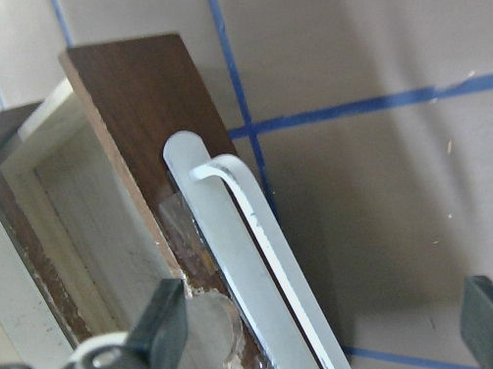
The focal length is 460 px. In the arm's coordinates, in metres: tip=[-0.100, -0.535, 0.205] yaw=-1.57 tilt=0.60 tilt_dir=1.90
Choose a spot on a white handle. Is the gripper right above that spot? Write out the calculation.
White handle: pixel (206, 196)
Spot straight below the gripper: (472, 130)
Gap right in the picture: about -0.098 m
Gap up in the picture: about -0.010 m
Picture right, in the arm's axes = (cos(yaw), sin(yaw)) = (cos(-1.57), sin(-1.57)) = (0.001, -1.000)
Picture up, in the arm's axes = (-sin(yaw), cos(yaw)) = (1.000, 0.001)
Move = gap right * picture right + gap up * picture up = -0.098 * (0.001, -1.000) + (-0.010) * (1.000, 0.001) = (-0.010, 0.098) m
Target = tip + move = (-0.100, -0.535) + (-0.010, 0.098) = (-0.110, -0.437) m
Length of the move = sqrt((-0.010)^2 + 0.098^2) = 0.099 m
Lined up (within 0.02 m)? 0.099 >= 0.02, so no
